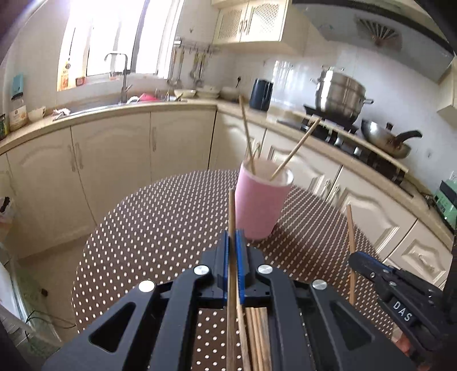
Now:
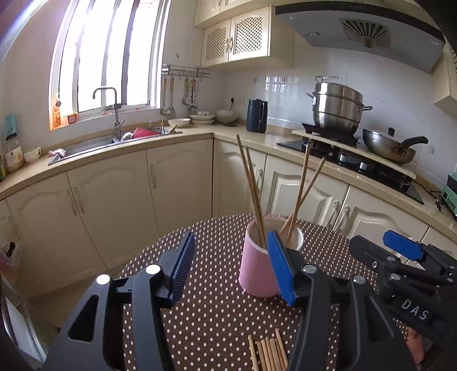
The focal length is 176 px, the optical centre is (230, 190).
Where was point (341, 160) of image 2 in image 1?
[337, 143]
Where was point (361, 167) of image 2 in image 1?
[356, 153]
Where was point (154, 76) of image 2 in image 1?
[166, 47]
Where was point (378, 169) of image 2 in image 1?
[373, 160]
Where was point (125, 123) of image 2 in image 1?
[132, 88]
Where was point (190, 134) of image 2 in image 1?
[194, 103]
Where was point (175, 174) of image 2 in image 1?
[175, 140]
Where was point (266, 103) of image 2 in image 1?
[271, 84]
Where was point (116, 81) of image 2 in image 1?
[127, 49]
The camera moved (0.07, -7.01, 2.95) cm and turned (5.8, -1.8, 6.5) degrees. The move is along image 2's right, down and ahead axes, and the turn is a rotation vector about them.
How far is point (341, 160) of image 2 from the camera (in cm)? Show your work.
Match in image 1: (337, 143)
Lens distortion: too large to triangulate
Depth ≈ 64.6 cm
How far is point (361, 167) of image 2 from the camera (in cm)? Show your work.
Match in image 1: (356, 153)
Lens distortion: too large to triangulate
Depth ≈ 58.6 cm
